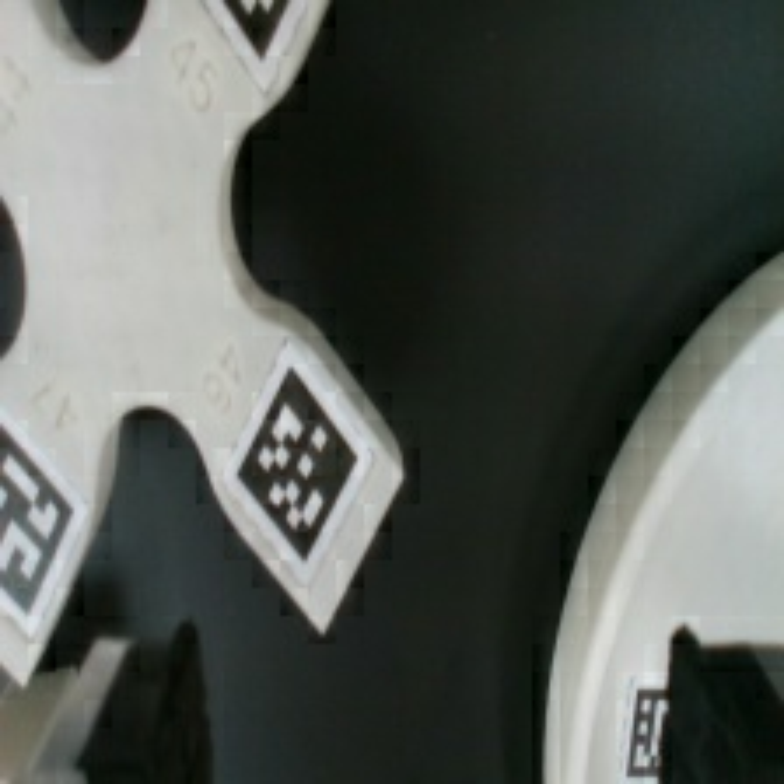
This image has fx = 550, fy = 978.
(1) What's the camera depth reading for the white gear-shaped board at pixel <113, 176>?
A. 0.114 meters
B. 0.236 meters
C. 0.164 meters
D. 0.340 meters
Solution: A. 0.114 meters
